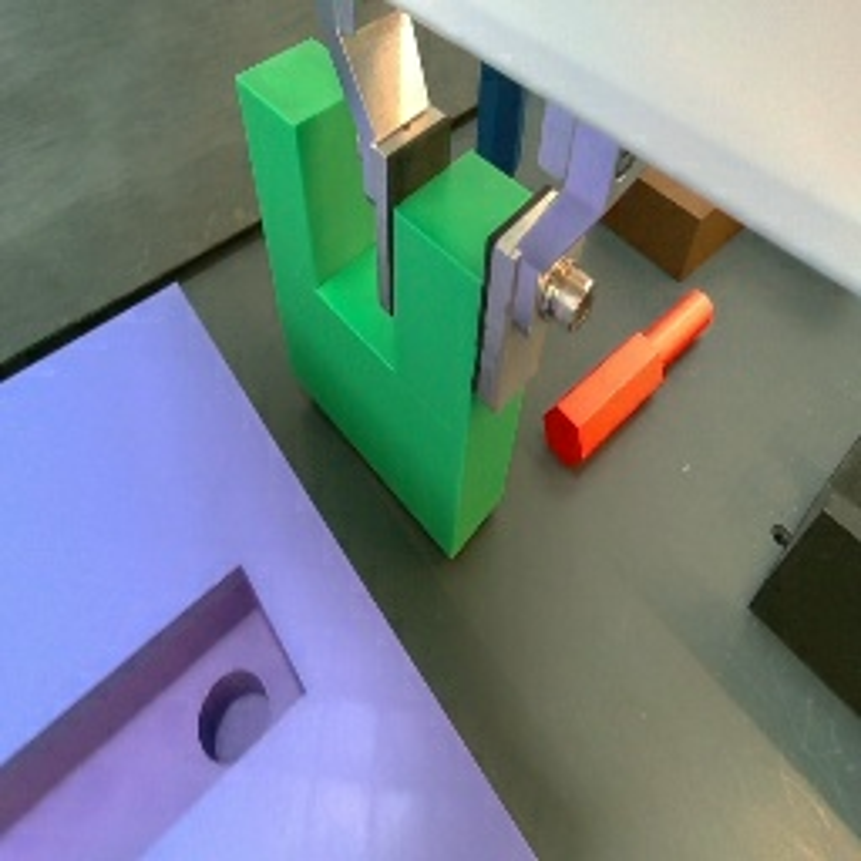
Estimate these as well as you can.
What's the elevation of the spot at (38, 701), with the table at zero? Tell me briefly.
Relative to the table, the height of the spot at (38, 701) is 5.3 centimeters.
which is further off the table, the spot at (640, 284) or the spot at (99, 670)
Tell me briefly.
The one that's higher is the spot at (99, 670).
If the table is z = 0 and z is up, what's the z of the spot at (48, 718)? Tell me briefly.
The spot at (48, 718) is 5.3 centimeters above the table.
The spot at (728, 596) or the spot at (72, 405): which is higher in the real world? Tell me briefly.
Of the spot at (728, 596) and the spot at (72, 405), the spot at (72, 405) is higher.
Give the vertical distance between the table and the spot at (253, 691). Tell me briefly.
The spot at (253, 691) is 2.2 centimeters above the table.
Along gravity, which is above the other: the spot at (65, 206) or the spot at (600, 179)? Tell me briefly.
Of the spot at (65, 206) and the spot at (600, 179), the spot at (600, 179) is higher.
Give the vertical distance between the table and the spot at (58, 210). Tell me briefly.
The spot at (58, 210) is 3.8 centimeters above the table.
